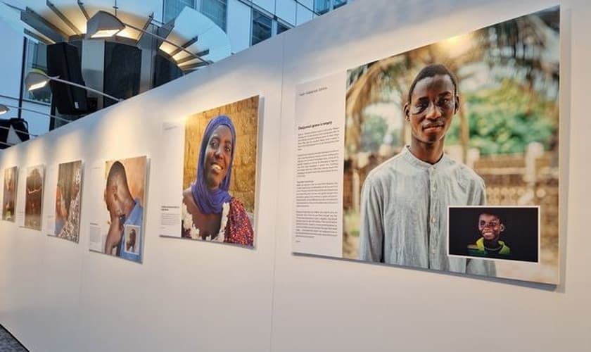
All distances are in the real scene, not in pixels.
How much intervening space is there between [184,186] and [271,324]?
1.32 meters

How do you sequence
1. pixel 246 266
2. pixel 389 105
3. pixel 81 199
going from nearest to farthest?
1. pixel 389 105
2. pixel 246 266
3. pixel 81 199

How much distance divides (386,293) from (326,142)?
80 centimetres

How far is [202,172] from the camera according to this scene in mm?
3355

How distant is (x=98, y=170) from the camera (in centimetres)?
523

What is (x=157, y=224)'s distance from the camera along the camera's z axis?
3.98 m

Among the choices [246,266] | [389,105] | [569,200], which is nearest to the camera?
[569,200]

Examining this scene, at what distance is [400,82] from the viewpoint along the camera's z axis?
2.11 meters

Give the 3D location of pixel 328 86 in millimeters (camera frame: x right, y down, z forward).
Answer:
(173, -460, 2477)

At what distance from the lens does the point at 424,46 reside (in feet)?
6.65

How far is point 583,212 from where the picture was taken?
1.54 m

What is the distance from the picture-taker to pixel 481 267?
1774 millimetres

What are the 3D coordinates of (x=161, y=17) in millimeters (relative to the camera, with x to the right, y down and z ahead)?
(-3120, -3677, 11156)

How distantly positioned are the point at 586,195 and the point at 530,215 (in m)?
0.18

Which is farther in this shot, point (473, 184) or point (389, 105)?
point (389, 105)

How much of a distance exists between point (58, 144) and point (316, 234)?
534cm

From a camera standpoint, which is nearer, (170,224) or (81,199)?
(170,224)

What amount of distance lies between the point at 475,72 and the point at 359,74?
2.04 feet

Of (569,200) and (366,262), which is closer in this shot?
(569,200)

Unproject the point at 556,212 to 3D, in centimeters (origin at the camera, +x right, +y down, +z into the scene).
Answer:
(86, 12, 158)

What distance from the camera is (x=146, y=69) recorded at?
985 centimetres

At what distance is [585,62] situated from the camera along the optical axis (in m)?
1.57

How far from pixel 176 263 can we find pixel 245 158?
119 cm
